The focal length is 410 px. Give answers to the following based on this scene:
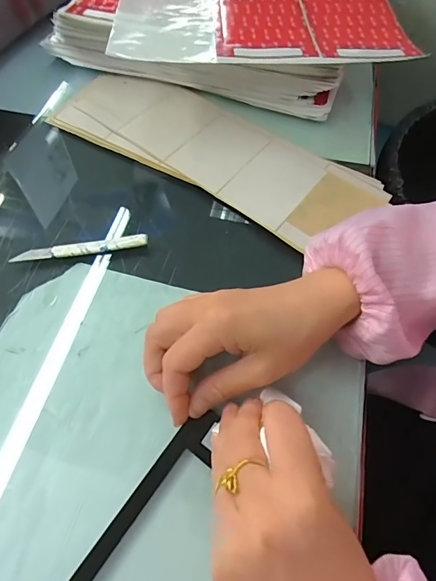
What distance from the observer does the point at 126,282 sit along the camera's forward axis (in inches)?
13.47

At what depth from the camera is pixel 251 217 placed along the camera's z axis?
363mm

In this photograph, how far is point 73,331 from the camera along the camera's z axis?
320mm

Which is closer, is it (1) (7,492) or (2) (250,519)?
(2) (250,519)

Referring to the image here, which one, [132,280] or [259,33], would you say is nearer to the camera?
[132,280]

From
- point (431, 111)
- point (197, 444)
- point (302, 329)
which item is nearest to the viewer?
point (302, 329)

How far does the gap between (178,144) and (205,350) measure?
236 millimetres

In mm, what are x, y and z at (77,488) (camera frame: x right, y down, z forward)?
(-86, 120, 272)

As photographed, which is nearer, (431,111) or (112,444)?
(112,444)

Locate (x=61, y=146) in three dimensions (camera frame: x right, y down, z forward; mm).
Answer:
(-163, -150, 411)

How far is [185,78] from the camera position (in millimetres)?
431

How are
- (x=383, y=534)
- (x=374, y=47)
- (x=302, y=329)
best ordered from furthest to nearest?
(x=383, y=534) → (x=374, y=47) → (x=302, y=329)

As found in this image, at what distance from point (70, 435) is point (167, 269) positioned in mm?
138

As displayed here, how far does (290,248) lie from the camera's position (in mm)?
348

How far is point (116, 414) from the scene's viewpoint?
29.3 centimetres

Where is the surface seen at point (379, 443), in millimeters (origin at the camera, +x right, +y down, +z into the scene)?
(169, 157, 444)

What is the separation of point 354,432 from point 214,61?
0.331m

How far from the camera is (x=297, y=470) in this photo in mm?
203

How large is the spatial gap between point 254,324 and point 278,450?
6.9 cm

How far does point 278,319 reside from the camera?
0.253m

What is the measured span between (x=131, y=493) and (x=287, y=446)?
11.3 centimetres

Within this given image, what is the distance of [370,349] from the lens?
0.278 metres

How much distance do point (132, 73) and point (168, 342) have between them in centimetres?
33.3
